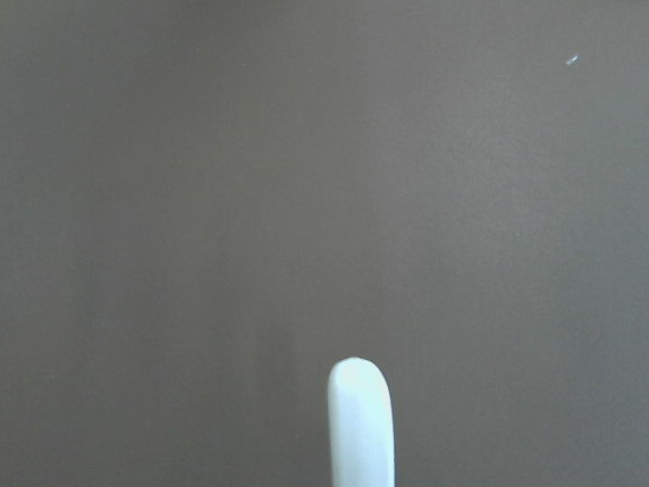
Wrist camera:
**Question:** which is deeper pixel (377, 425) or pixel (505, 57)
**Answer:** Pixel (505, 57).

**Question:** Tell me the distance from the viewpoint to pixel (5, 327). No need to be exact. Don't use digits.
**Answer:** Twenty-seven centimetres.

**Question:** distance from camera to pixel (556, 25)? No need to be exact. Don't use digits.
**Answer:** Thirty-three centimetres.

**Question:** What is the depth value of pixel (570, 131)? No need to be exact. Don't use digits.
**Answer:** Twenty-nine centimetres.

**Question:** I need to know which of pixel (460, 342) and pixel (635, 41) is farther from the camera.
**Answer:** Pixel (635, 41).

